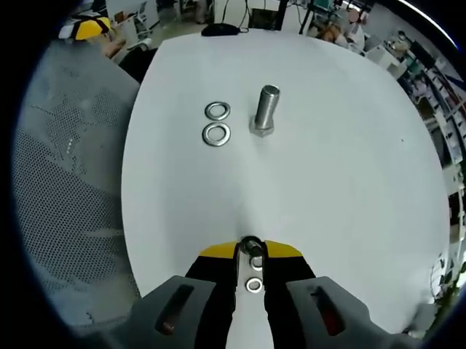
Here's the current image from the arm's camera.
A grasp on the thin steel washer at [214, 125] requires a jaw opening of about 3.5cm.
